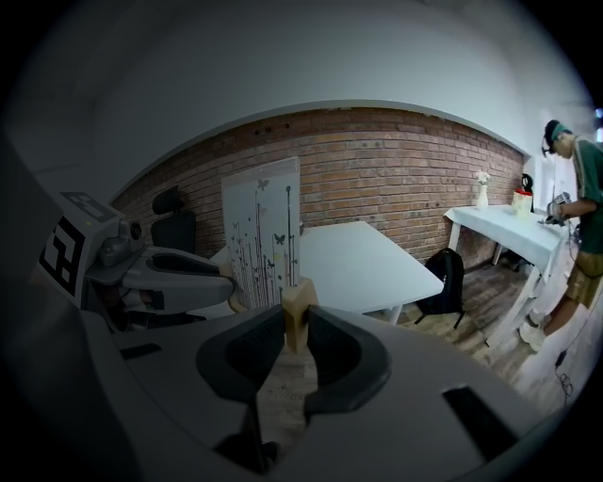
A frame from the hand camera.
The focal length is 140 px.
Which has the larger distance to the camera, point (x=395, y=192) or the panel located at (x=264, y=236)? point (x=395, y=192)
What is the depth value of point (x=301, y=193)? 0.869 m
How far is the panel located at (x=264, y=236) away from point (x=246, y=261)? 0.033 m
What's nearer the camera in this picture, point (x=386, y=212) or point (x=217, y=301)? point (x=217, y=301)
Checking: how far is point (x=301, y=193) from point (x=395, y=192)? 0.624 m
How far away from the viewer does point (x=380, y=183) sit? 0.807 m
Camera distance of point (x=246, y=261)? 0.120 m
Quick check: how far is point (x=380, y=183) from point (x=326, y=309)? 0.950 m
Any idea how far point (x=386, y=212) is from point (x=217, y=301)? 1.025 m
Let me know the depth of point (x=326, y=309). 0.096 m
